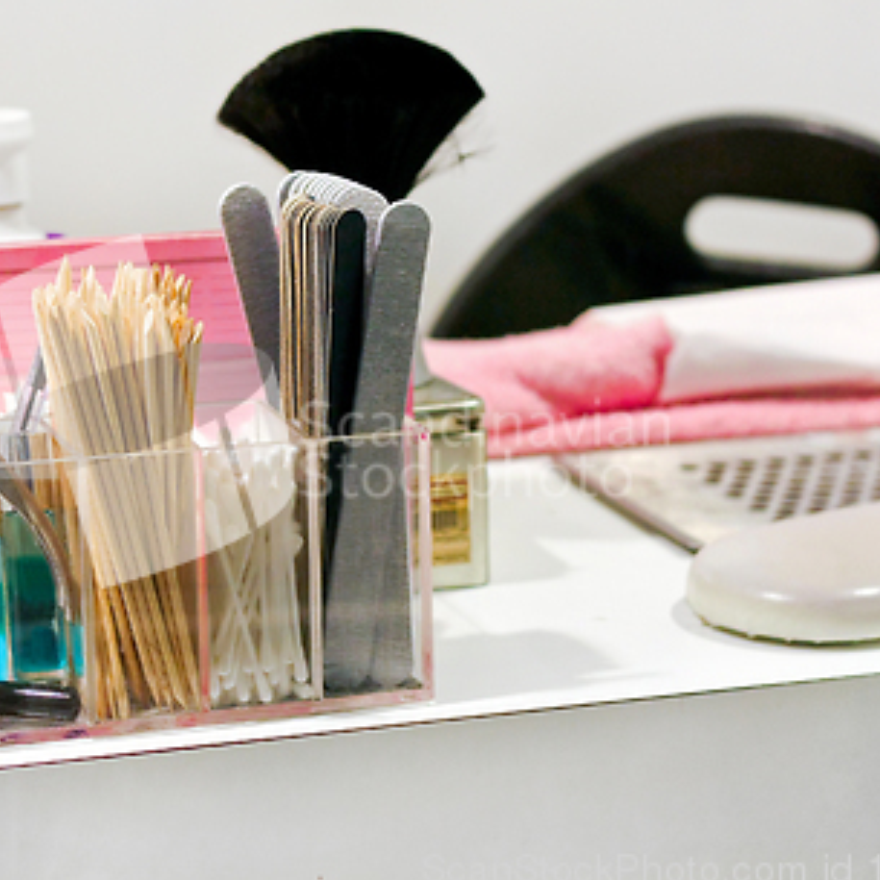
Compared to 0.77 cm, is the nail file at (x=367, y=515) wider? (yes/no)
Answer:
Yes
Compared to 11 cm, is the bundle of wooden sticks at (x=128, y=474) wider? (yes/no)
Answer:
No
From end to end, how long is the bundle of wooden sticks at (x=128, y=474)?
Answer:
15 cm
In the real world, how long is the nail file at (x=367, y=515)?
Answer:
17 cm
